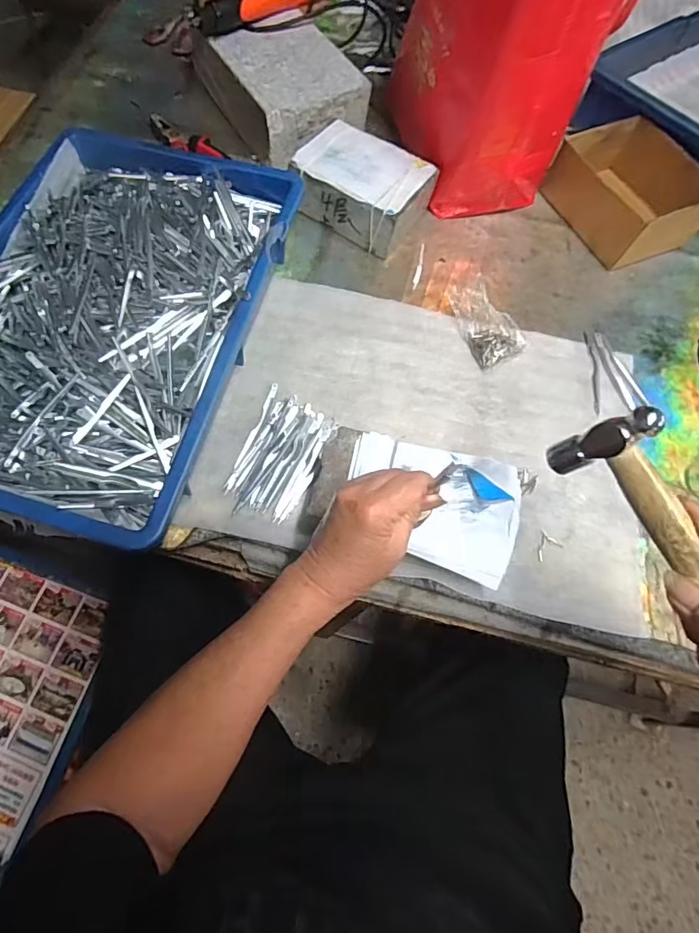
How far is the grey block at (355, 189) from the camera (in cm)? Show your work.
Edges: (298, 149), (416, 218)
True size ≈ 16.6 cm
Size in pixels = √((416 − 298)² + (218 − 149)²) = 137 px
Focal length ≈ 500 px
Distance from the camera = focal length × true size ÷ size in pixels = 500 × 16.6 ÷ 137 = 60.6 cm
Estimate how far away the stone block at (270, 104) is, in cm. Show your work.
Edges: (200, 82), (371, 83)
True size ≈ 22.8 cm
Size in pixels = √((371 − 200)² + (83 − 82)²) = 171 px
Distance from the camera = focal length × true size ÷ size in pixels = 500 × 22.8 ÷ 171 = 66.7 cm
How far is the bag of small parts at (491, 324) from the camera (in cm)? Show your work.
Edges: (464, 282), (506, 361)
True size ≈ 9.6 cm
Size in pixels = √((506 − 464)² + (361 − 282)²) = 89 px
Distance from the camera = focal length × true size ÷ size in pixels = 500 × 9.6 ÷ 89 = 53.9 cm
